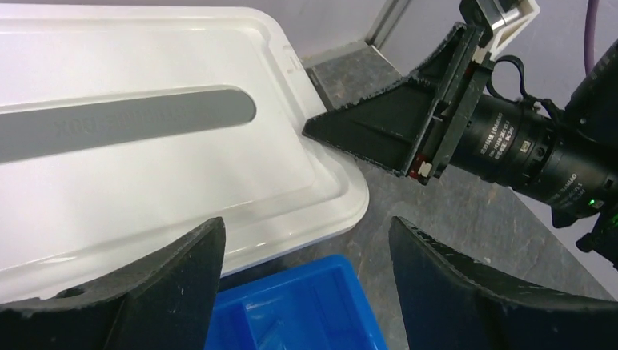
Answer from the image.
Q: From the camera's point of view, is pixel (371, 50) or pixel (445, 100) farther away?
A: Pixel (371, 50) is further.
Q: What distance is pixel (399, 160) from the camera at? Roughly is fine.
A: Close to 227 mm.
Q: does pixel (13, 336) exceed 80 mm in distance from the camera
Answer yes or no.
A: no
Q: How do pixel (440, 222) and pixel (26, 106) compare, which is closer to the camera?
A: That's pixel (26, 106).
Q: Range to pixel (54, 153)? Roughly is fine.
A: Roughly 189 mm from the viewpoint.
